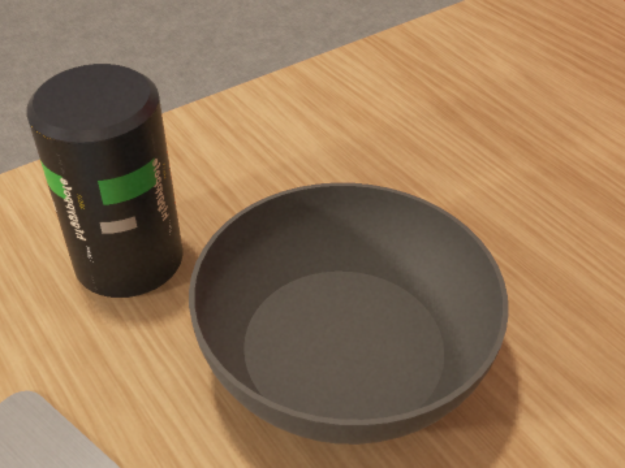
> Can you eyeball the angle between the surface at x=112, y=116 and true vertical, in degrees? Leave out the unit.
90
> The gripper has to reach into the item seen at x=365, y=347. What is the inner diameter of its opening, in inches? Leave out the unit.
6
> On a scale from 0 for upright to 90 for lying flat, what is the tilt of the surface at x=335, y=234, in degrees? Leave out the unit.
31
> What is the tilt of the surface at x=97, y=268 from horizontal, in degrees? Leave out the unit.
90
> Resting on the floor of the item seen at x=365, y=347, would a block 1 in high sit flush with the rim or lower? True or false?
true
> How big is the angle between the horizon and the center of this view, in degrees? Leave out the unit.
45
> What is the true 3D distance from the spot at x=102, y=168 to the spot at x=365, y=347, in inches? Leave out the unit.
7
